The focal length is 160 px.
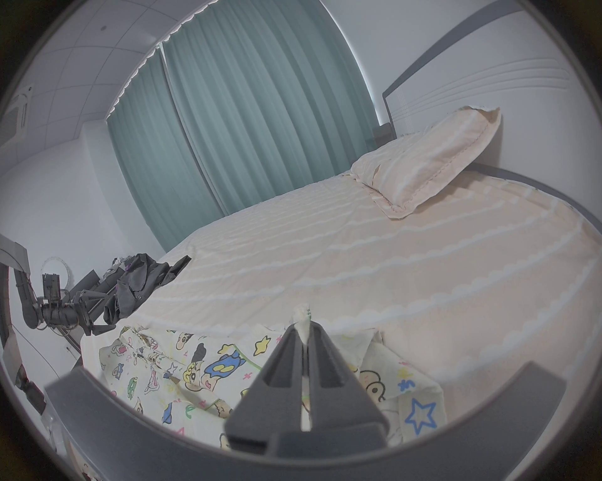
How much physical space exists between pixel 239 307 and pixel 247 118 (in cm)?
161.0

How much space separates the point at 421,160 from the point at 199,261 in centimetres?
76.9

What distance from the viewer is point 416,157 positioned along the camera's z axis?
31.6 centimetres

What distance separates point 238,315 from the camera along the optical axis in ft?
0.781

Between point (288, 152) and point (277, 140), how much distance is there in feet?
0.473

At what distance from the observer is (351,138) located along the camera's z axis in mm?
1251

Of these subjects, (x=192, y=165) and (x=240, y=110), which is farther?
(x=192, y=165)

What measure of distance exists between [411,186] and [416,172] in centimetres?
3.8

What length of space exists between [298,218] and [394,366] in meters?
0.492

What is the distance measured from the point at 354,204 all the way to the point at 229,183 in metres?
1.487

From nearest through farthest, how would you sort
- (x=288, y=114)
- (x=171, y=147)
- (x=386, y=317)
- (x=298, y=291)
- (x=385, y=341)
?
(x=385, y=341)
(x=386, y=317)
(x=298, y=291)
(x=288, y=114)
(x=171, y=147)

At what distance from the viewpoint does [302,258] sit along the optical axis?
31.7cm

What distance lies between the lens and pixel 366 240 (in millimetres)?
286

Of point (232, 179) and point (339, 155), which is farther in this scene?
point (232, 179)

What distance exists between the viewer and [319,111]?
3.781 ft

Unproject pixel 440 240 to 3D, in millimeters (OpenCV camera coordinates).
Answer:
(222, 0, 209)

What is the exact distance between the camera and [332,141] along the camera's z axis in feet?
4.188

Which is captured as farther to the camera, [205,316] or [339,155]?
[339,155]

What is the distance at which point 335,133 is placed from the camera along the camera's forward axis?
4.057 feet

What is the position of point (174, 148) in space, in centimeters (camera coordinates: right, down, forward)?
(-142.6, -104.2, 139.0)

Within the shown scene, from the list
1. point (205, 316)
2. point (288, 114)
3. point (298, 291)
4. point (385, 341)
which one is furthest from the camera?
point (288, 114)

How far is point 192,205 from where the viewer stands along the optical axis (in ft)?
5.597

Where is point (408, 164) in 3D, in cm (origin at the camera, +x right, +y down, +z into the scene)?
(26.0, -18.4, 32.6)
